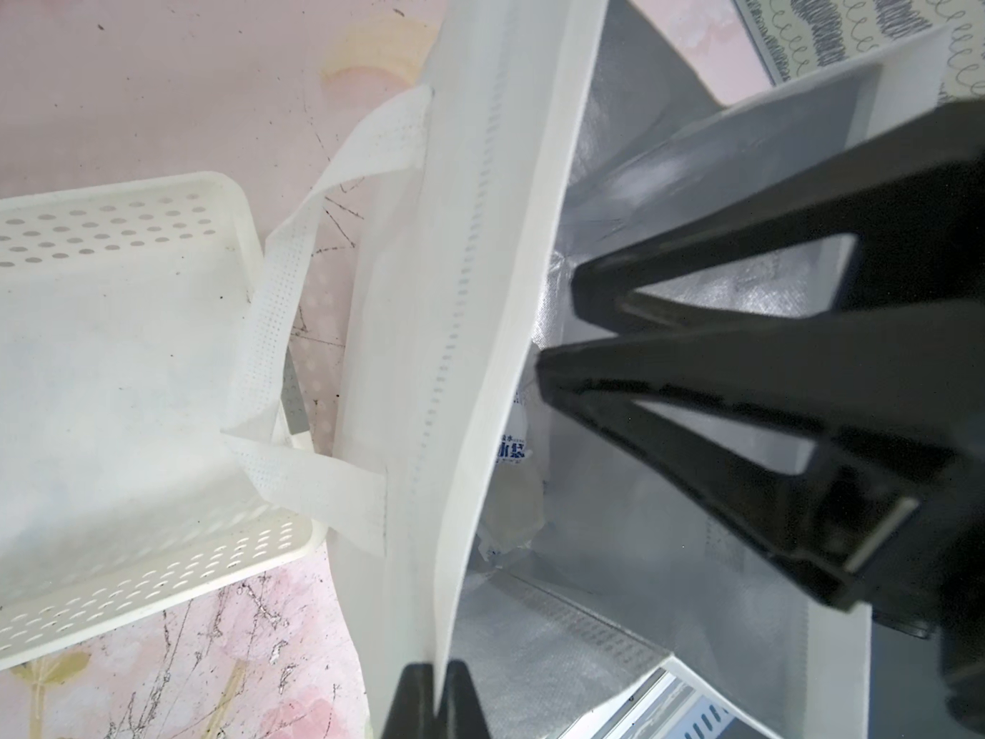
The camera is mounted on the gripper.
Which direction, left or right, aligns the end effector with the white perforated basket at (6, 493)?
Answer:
To grasp the white perforated basket at (6, 493), the jaws have to slide left.
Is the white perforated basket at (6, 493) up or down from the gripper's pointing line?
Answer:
In the tool frame, the vertical direction toward the white perforated basket at (6, 493) is down.
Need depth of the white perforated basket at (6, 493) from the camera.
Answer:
Measured from the camera, the white perforated basket at (6, 493) is 31.2 cm away.
